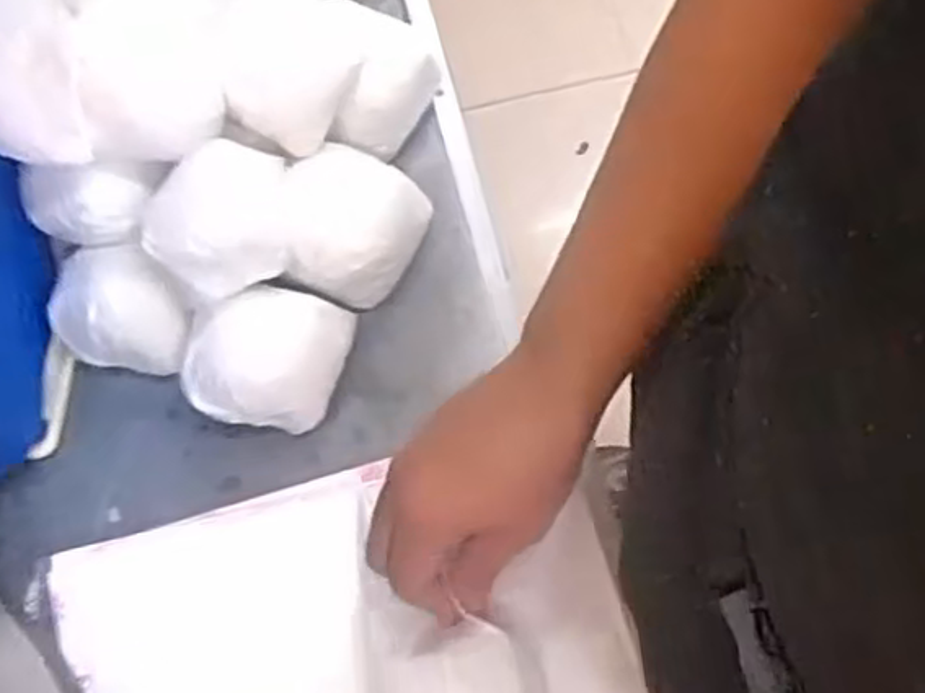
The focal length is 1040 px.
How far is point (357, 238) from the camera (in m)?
0.55
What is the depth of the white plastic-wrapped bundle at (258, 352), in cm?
55.0
